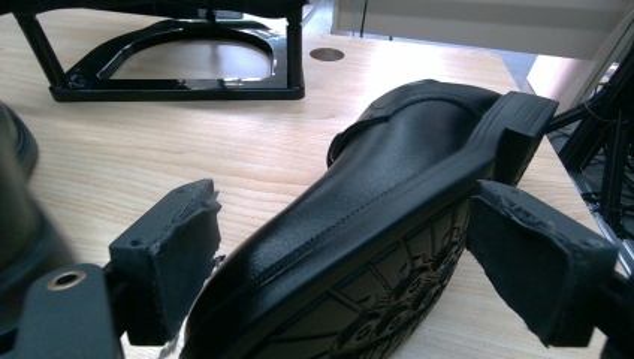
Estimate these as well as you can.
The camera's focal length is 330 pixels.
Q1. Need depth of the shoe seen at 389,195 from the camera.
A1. 0.113 m

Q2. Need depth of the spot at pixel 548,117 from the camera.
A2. 0.198 m

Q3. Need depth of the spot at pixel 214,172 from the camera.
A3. 0.266 m

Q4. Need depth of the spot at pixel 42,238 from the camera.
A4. 0.207 m

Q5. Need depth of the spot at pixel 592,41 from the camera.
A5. 1.366 m

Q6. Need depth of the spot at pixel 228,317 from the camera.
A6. 0.073 m

